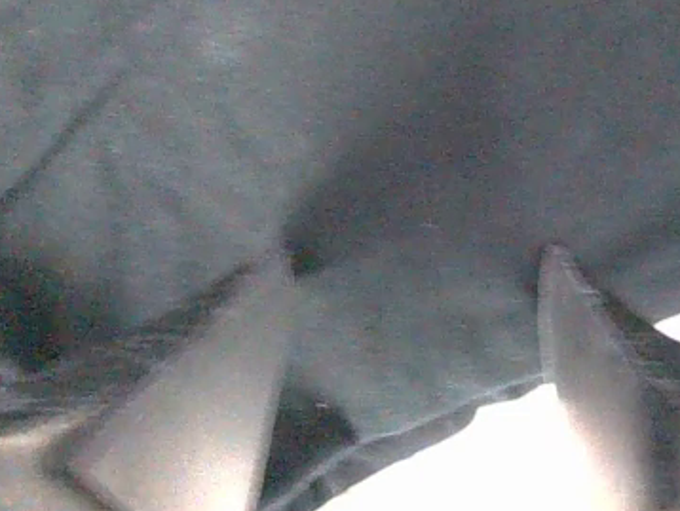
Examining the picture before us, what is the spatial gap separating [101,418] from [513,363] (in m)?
0.097

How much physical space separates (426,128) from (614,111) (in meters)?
0.037

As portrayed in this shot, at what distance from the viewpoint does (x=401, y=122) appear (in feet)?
0.422

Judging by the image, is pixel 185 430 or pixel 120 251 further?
pixel 120 251

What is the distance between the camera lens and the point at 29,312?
0.151 meters

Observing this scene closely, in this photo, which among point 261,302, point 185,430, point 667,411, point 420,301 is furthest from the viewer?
point 420,301

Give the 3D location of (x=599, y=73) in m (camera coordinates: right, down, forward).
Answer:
(0.048, -0.034, 0.131)

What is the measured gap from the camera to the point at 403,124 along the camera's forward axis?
5.07 inches

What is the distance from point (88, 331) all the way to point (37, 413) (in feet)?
0.261

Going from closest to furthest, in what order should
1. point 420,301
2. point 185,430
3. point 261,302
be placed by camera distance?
point 185,430
point 261,302
point 420,301

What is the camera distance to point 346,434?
161 mm

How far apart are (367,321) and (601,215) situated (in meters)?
0.050

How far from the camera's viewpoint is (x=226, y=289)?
0.123 metres

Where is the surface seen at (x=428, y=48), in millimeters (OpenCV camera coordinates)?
(15, -35, 123)

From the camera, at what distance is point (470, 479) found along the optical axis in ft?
0.621

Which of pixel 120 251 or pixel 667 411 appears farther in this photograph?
pixel 120 251

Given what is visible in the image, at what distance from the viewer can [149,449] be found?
3.18 inches

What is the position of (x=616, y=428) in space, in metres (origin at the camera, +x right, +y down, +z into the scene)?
(0.029, 0.018, 0.076)

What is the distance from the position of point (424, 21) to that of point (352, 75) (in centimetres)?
1.5

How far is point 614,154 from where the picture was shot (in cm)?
13.6

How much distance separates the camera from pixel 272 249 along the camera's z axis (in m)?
0.149

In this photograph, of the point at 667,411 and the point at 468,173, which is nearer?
the point at 667,411
